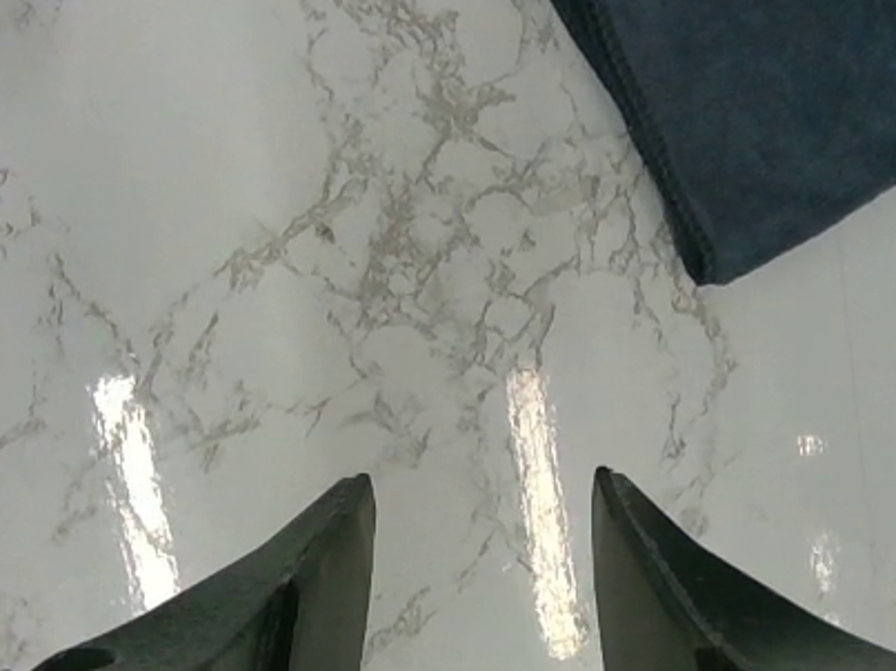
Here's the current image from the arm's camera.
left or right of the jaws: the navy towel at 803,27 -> right
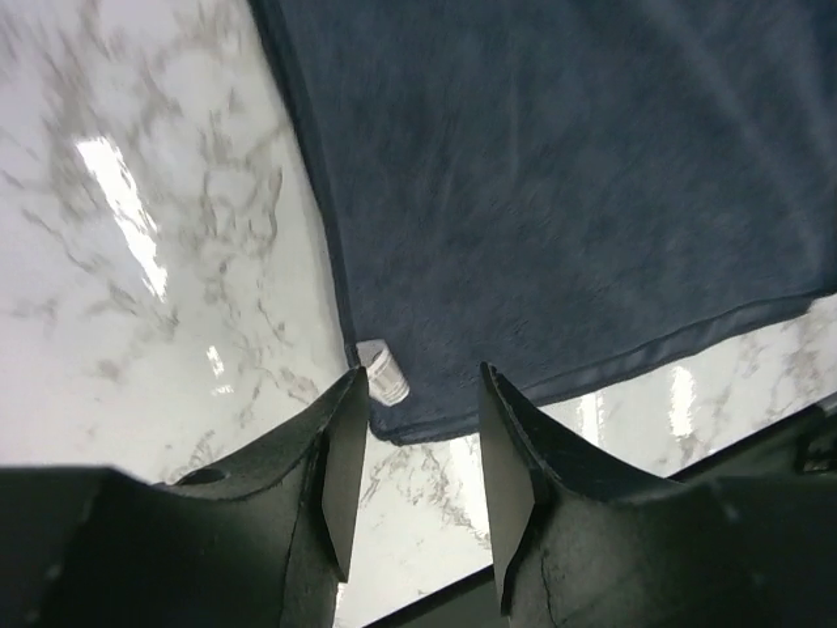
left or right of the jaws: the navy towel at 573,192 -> right
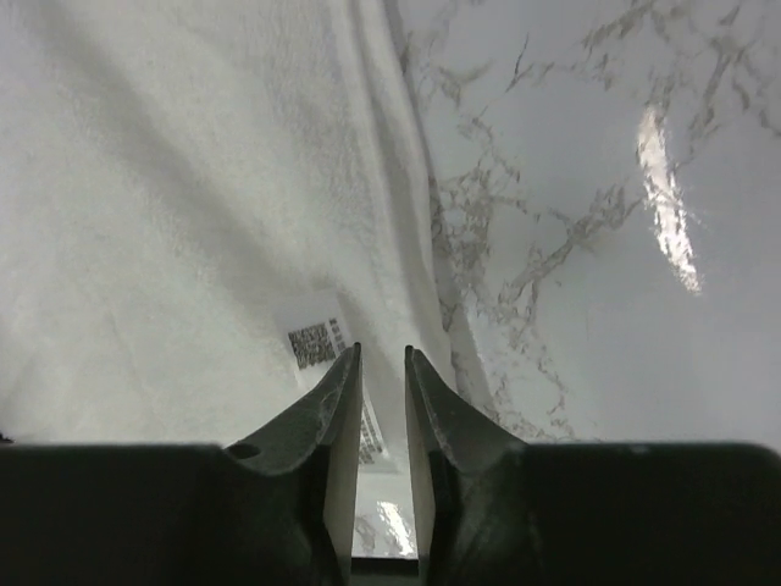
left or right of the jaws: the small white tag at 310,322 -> left
